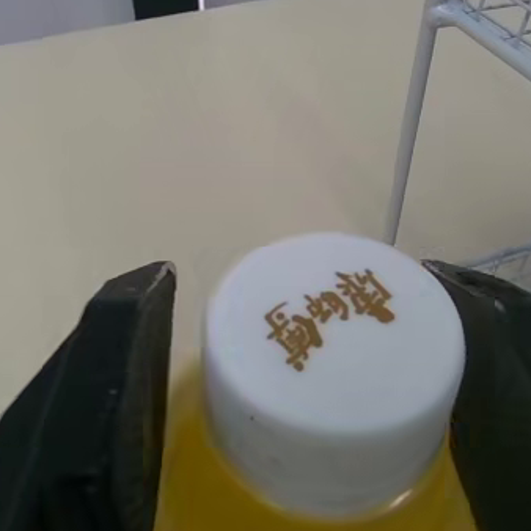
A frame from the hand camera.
(1) From where this photo was taken, how far away is the white cap (cm)?
Solution: 6.9 cm
(2) how wide would u say the white cap is
Report lengths in cm.
Solution: 2.9 cm
(3) What's the depth to the yellow bottle (cm)?
Solution: 6.9 cm
